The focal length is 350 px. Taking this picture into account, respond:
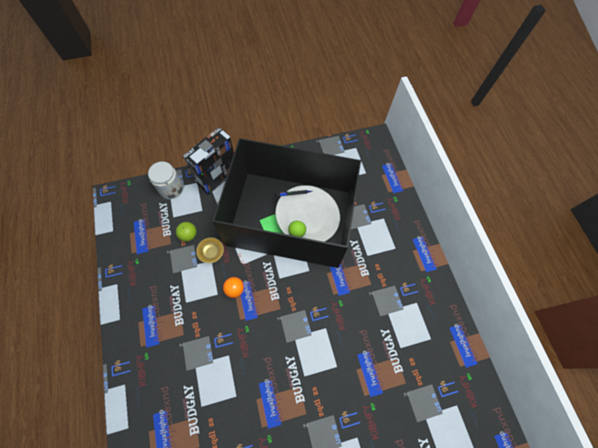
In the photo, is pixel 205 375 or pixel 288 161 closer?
pixel 205 375

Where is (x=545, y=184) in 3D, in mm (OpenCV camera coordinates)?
(1701, -271, 2450)

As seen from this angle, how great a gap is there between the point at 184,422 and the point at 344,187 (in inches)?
35.77

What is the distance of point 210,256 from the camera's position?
1219 mm

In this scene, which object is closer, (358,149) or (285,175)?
(285,175)

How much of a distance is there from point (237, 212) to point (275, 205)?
0.140 metres

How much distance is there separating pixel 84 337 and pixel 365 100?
244.0 cm

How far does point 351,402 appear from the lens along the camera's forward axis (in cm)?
105.8

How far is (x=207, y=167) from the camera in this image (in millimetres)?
1185

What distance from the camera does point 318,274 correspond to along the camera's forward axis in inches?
47.51

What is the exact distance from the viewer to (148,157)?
246.7 cm

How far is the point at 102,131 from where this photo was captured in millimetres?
2543

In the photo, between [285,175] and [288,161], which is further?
[285,175]

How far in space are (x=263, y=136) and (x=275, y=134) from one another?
0.285ft

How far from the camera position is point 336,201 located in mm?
1309

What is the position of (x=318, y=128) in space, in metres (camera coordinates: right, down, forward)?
(0.139, -0.696, 2.590)

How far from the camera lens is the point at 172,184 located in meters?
1.225
